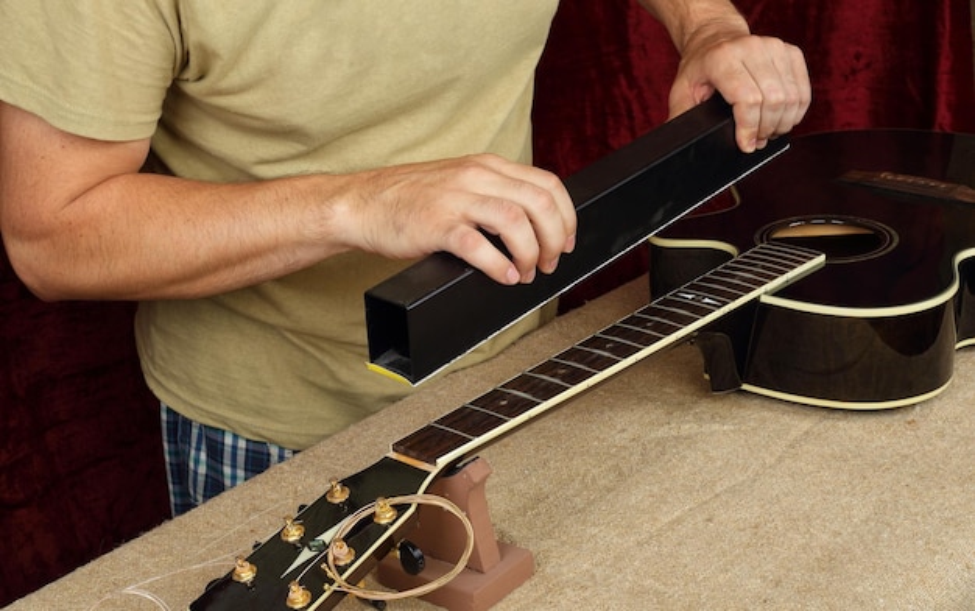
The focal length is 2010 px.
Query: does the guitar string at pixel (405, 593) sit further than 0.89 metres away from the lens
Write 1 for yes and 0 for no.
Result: 1
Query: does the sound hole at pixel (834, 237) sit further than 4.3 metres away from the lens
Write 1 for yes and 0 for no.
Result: 0
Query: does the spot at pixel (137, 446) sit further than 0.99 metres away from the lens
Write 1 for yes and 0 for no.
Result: 1
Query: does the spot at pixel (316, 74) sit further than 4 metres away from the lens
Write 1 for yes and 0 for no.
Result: 0
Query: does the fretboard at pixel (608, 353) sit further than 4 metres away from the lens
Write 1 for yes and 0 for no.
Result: 0
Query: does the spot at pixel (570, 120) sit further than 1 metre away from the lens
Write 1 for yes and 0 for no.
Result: 1
